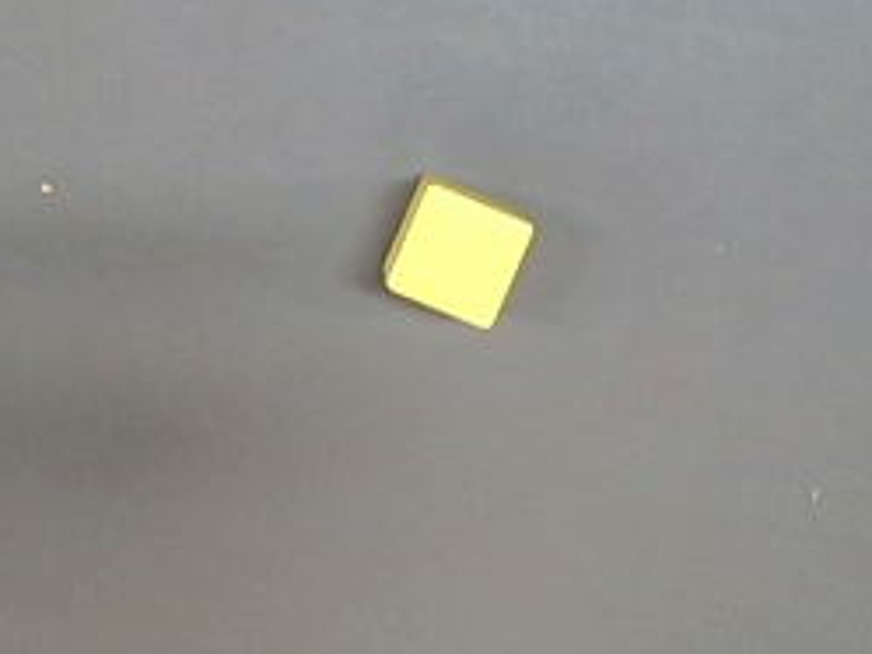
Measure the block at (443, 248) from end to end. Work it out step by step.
Real size ≈ 5.6 cm
Edges: (397, 229), (516, 279)
Apparent size = √((516 - 397)² + (279 - 229)²) = 129 px
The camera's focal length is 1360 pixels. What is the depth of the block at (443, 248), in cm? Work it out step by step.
Distance from the camera = focal length · real size / apparent size = 1360 · 5.6 / 129 = 59.0 cm
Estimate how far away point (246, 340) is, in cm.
63.6
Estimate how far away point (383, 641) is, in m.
0.658
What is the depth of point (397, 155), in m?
0.622
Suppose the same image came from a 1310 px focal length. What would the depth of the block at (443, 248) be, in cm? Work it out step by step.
Distance from the camera = focal length · real size / apparent size = 1310 · 5.6 / 129 = 56.9 cm
